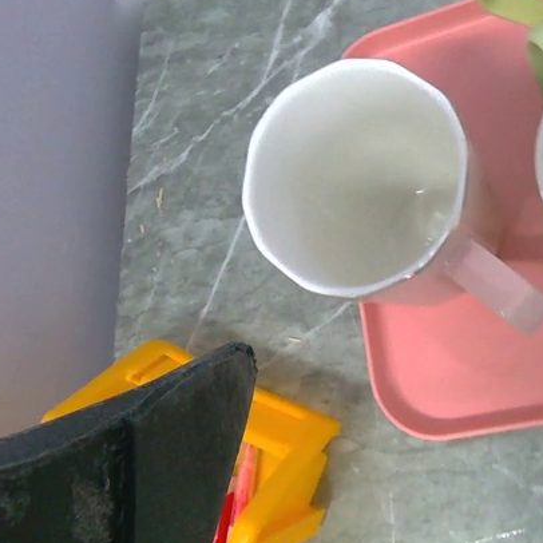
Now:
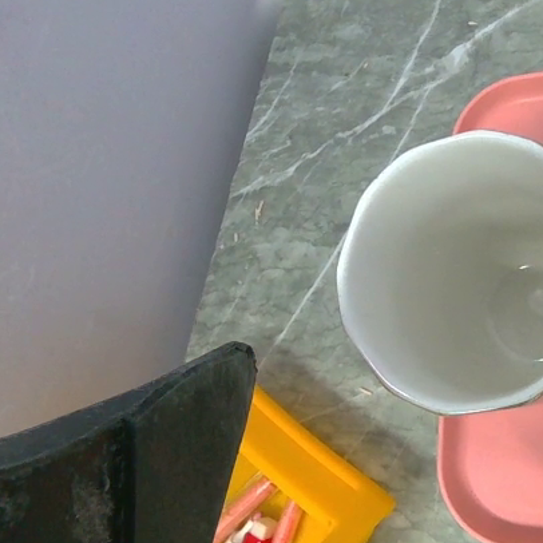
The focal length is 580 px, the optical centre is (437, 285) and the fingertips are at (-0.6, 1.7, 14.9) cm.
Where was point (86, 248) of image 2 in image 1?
out of view
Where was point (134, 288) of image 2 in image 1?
[47, 294]
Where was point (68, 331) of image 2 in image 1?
out of view
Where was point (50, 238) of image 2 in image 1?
out of view
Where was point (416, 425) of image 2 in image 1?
[346, 358]
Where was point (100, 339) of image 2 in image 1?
[22, 347]
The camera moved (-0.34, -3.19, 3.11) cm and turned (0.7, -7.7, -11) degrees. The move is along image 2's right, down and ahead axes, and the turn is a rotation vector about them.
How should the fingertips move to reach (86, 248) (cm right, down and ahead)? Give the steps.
Same point in image 1: out of view, so can't triangulate
Depth by eye ~ 30.9 cm
Right of the camera ~ -18.9 cm
Down from the camera ~ -2.0 cm
From the fingertips = (right, down, depth) - fingertips = (-18.9, -2.0, 30.9) - (-0.6, 1.7, 14.9) = (-18.3, -3.7, 16.0) cm
Between the fingers? no
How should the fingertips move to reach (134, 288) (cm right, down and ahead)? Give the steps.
Same point in image 1: (47, 294)
Lens distortion: small
Corrected for the turn = (47, 294) rotated by (-0.7, 7.7, 11) degrees = (155, 238)
Disparity in y = 238 - 288 = -50 px
Pixels from centre = 238 - 285 = -47 px
Depth = (focal length * move down - pixels from centre * move ahead) / disparity = (580 * (-3.19) - (-47) * 3.11) / (-50) = (-1850.2 - (-146.17)) / (-50) = -1704.03 / (-50) = 34.1 cm
Right of the camera ~ -18.0 cm
Down from the camera ~ 0.1 cm
From the fingertips = (right, down, depth) - fingertips = (-18.0, 0.1, 34.1) - (-0.6, 1.7, 14.9) = (-17.4, -1.6, 19.2) cm
Between the fingers? no
